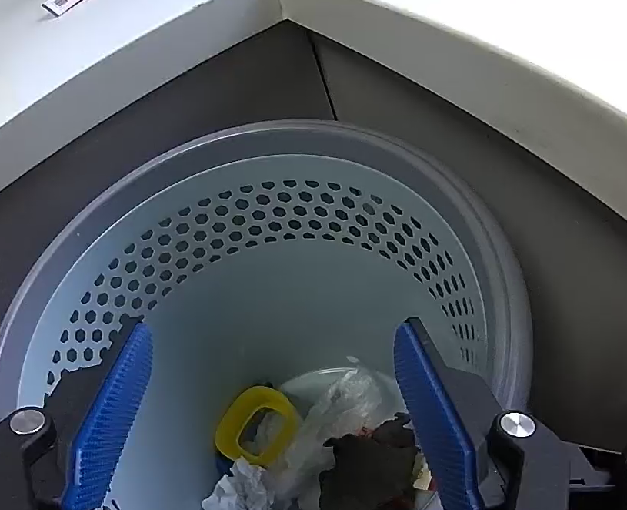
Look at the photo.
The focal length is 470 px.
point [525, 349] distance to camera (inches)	6.0
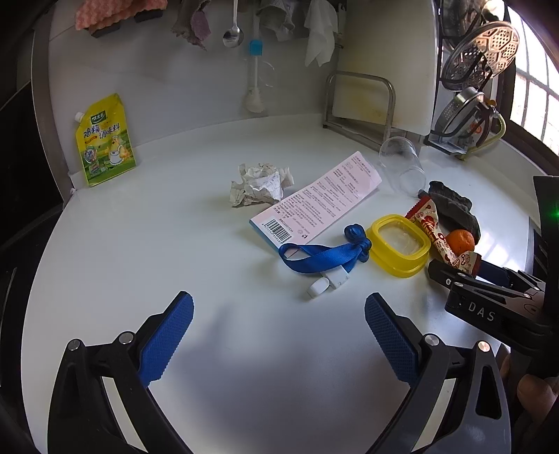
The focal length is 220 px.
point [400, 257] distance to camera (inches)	6.7
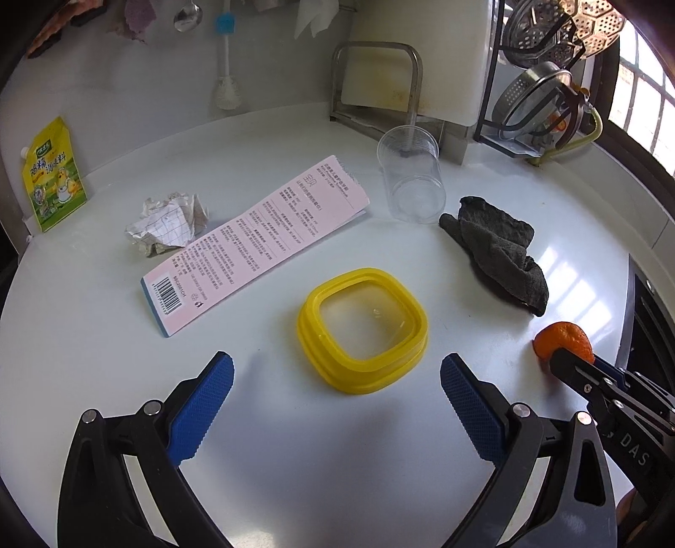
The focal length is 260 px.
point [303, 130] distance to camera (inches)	15.5
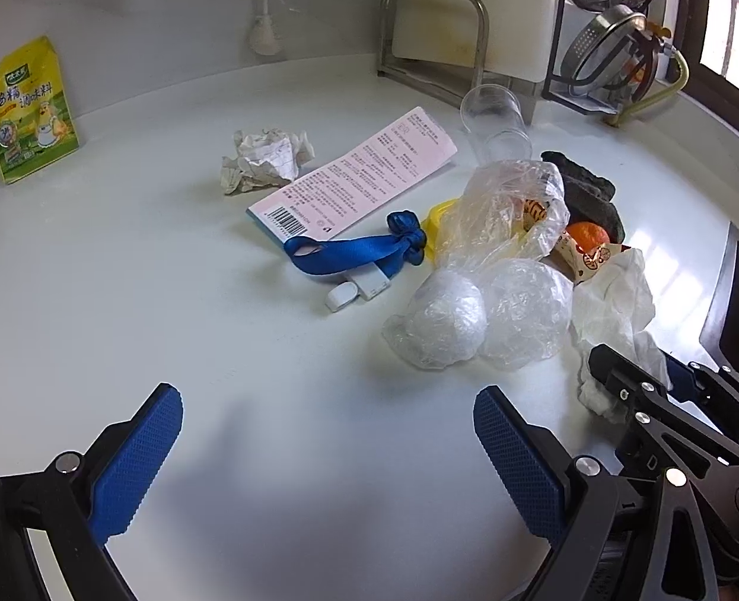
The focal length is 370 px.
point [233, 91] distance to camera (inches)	16.9
